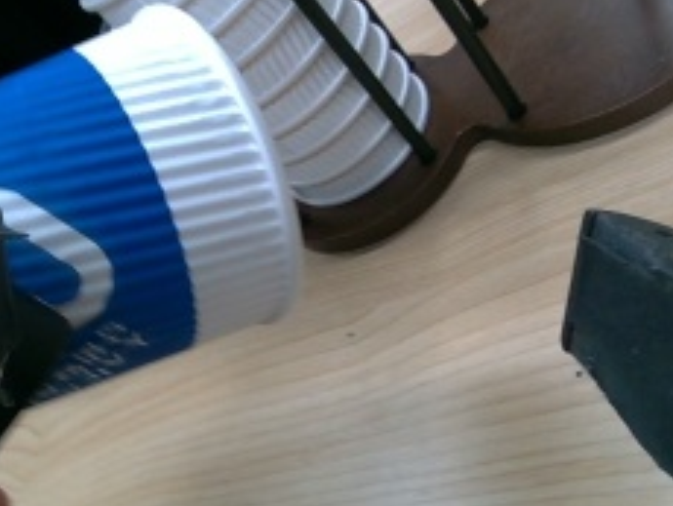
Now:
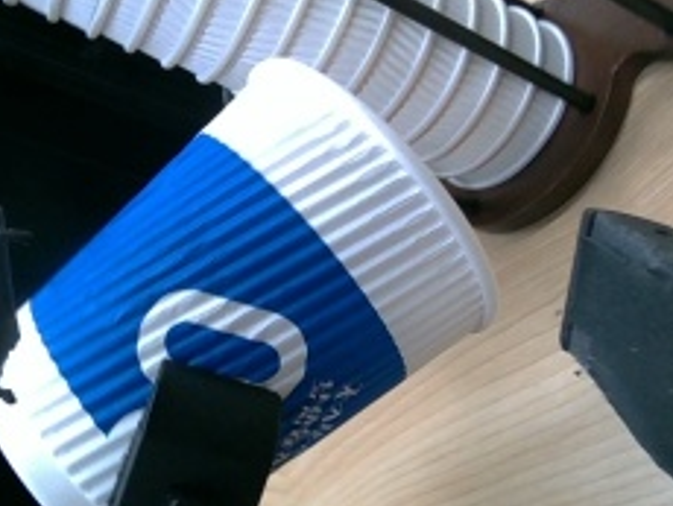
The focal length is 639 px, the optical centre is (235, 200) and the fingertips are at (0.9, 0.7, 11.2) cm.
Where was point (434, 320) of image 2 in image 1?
[237, 295]
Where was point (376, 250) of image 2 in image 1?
[206, 210]
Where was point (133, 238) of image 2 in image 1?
out of view
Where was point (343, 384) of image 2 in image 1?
[135, 332]
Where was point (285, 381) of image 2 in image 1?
[80, 312]
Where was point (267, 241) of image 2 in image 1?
[105, 168]
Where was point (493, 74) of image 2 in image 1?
[361, 101]
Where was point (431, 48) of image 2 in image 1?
[317, 56]
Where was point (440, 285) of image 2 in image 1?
[254, 263]
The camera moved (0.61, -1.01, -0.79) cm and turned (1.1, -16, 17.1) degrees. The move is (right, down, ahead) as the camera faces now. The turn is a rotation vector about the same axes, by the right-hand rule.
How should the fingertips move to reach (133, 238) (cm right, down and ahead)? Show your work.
Same point in image 1: out of view, so can't triangulate
Depth ≈ 12.6 cm
Right of the camera = (x - centre x) * depth / focal length = (133 - 235) * 12.6 / 639 = -2.0 cm
Down from the camera = (y - centre y) * depth / focal length = (238 - 200) * 12.6 / 639 = 0.7 cm
Offset = (right, down, depth) - fingertips = (-2.0, 0.7, 12.6) - (0.9, 0.7, 11.2) = (-2.9, 0.0, 1.4) cm
Between the fingers? maybe
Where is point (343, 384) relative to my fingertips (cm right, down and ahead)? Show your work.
Same point in image 1: (135, 332)
Lens distortion: small
With the camera's turn undone = (135, 332) rotated by (-1.1, 16, -17.1) degrees = (358, 342)
Shift in y = 342 - 384 = -42 px
Pixels from centre = 342 - 200 = 142 px
Depth = (focal length * move down - pixels from centre * move ahead) / shift = (639 * (-1.01) - 142 * (-0.79)) / (-42) = (-645.39 - (-112.18)) / (-42) = -533.21 / (-42) = 12.7 cm
Right of the camera = (x - centre x) * depth / focal length = (343 - 235) * 12.7 / 639 = 2.1 cm
Down from the camera = (y - centre y) * depth / focal length = (384 - 200) * 12.7 / 639 = 3.7 cm
Offset = (right, down, depth) - fingertips = (2.1, 3.7, 12.7) - (0.9, 0.7, 11.2) = (1.2, 3.0, 1.5) cm
Between the fingers? no
